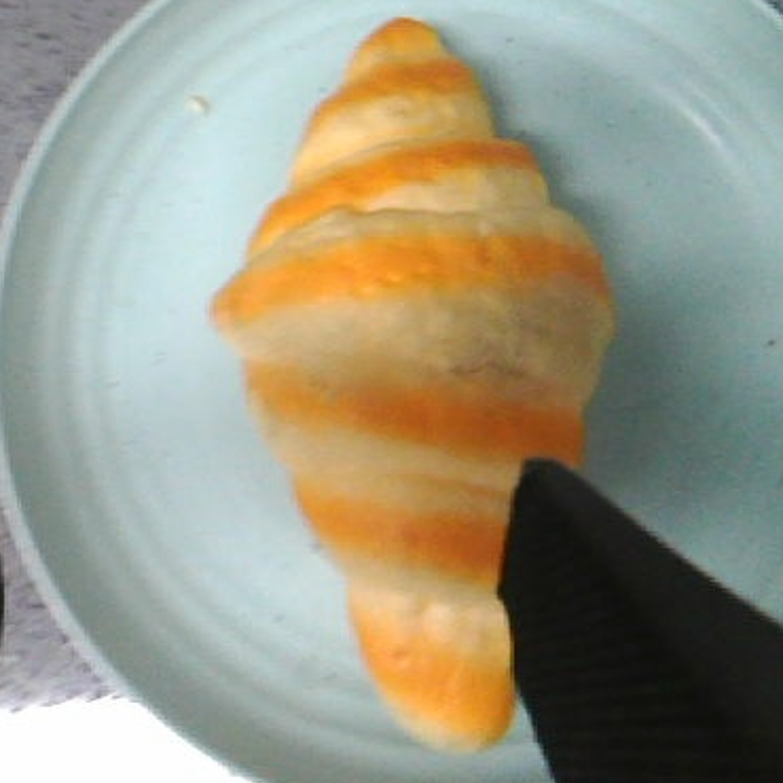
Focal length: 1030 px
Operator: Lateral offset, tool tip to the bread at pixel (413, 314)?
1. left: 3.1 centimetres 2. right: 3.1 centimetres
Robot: 2. right: 3.1 centimetres
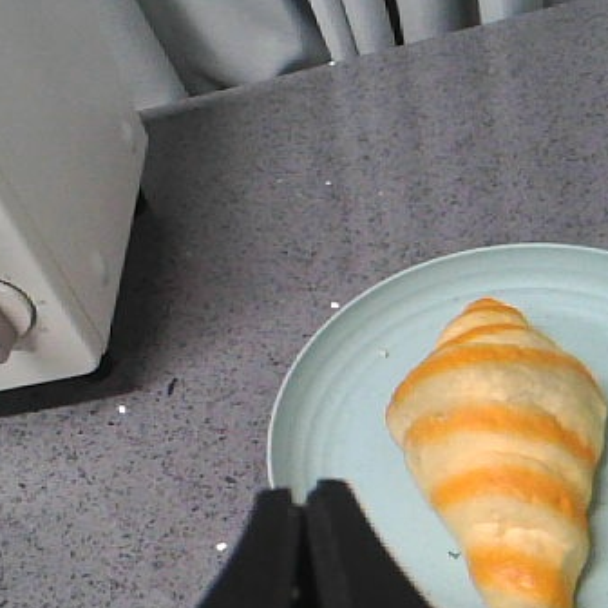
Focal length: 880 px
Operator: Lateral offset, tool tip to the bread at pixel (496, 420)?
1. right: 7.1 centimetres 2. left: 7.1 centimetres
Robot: 1. right: 7.1 centimetres
